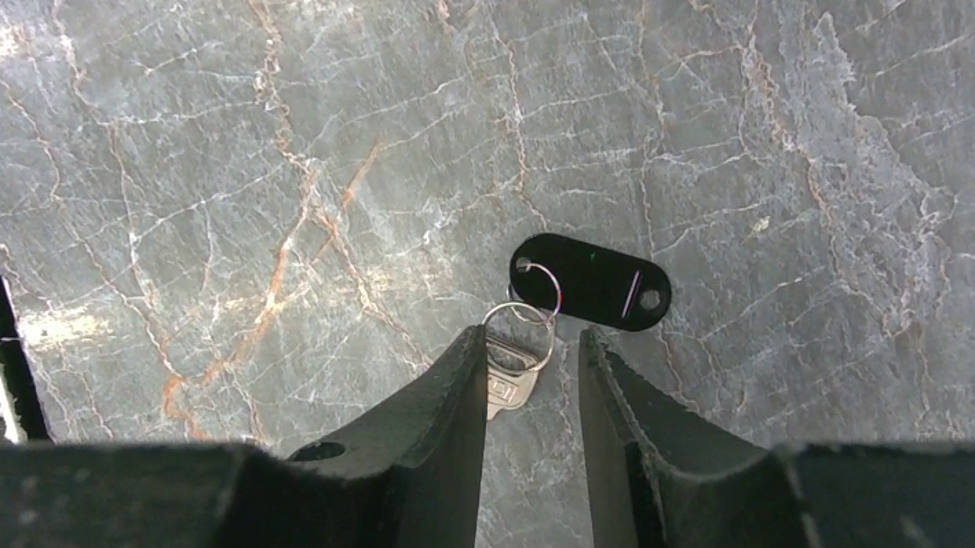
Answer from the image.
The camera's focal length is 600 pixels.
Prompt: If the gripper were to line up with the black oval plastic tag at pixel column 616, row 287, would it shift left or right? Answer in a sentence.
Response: The black oval plastic tag at pixel column 616, row 287 lies to the gripper's right.

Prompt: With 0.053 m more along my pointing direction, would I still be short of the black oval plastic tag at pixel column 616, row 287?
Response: no

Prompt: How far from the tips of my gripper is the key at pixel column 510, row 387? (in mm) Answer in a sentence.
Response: The gap between the jaw tips and the key at pixel column 510, row 387 is about 38 mm.

